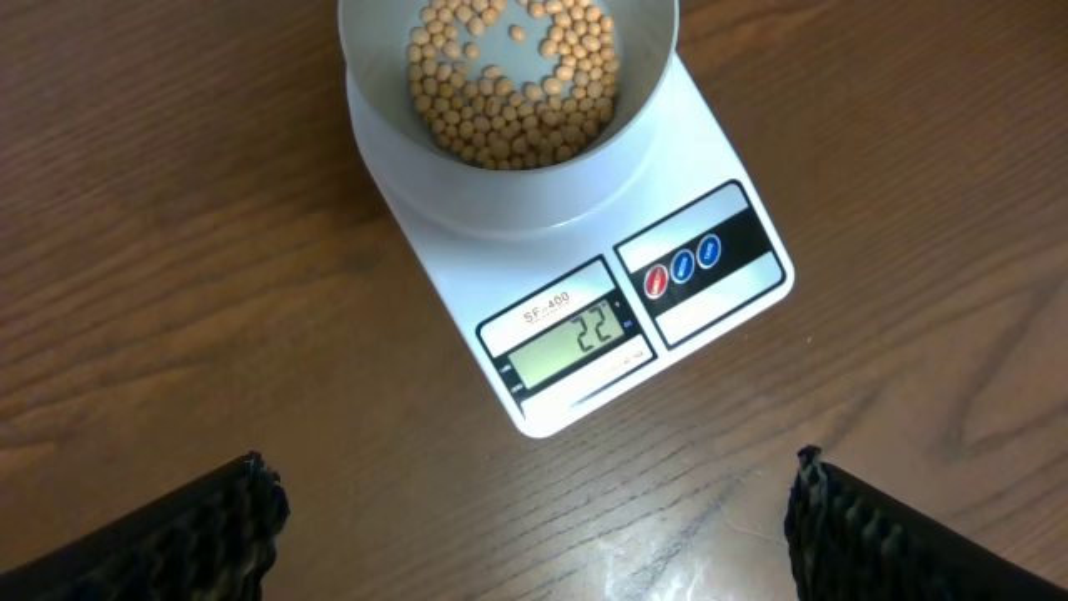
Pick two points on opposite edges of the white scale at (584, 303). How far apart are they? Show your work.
True size ≈ 15.1 cm
Opposite edges: (443, 298), (726, 138)
Size in the image = √((726 − 443)² + (298 − 138)²) = 325 px
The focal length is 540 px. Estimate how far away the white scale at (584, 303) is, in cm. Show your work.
Distance = focal length × true size ÷ size in the image = 540 × 15.1 ÷ 325 = 25.1 cm
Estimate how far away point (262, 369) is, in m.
0.263
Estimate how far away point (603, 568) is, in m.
0.265
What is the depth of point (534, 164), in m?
0.226
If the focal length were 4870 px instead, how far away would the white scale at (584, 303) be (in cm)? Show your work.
Distance = focal length × true size ÷ size in the image = 4870 × 15.1 ÷ 325 = 226.3 cm
